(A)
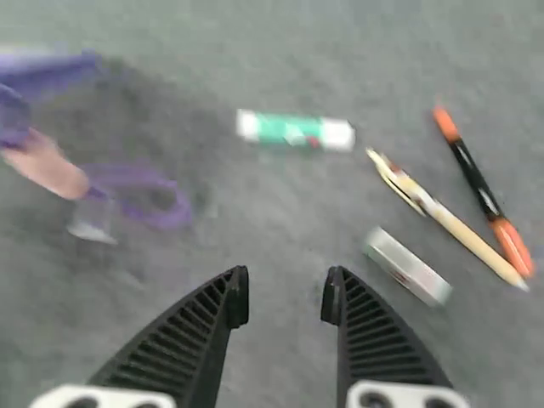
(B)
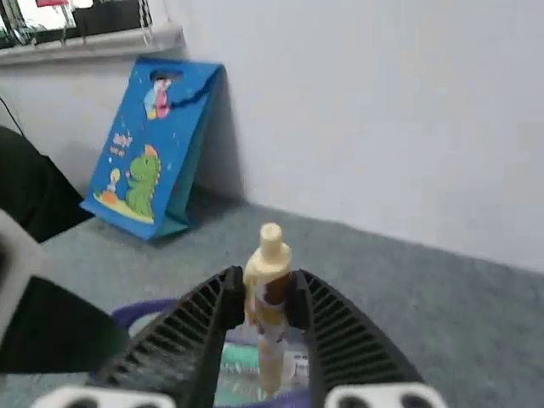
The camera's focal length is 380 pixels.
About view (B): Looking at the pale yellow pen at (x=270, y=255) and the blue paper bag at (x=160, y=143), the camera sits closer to the pale yellow pen.
